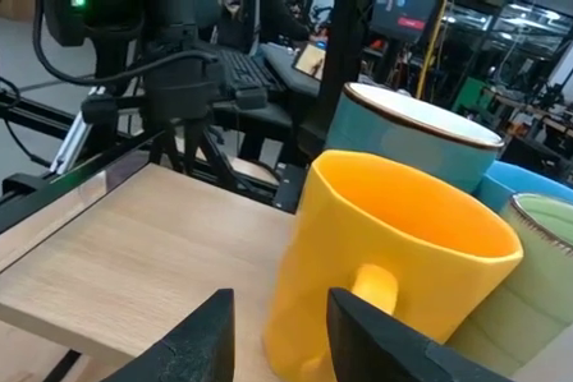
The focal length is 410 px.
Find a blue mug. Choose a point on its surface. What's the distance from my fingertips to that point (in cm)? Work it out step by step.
Where the fingertips would meet: at (285, 302), depth ~ 10.9 cm
Blue mug: at (386, 125), depth ~ 20.6 cm
Ahead = object depth - fingertip depth = 20.6 - 10.9 = 9.7 cm
Right of the fingertips ~ 6.0 cm
Down from the fingertips ~ -7.1 cm
Distance = sqrt(ahead**2 + right**2 + down**2) = sqrt(9.7**2 + 6.0**2 + (-7.1)**2) = 13.4 cm
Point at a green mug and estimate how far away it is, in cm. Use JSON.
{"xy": [560, 331], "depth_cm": 15.7}
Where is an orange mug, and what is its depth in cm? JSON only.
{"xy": [398, 240], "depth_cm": 13.6}
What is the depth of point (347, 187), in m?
0.199
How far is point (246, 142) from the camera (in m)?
0.969
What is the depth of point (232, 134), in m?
0.955
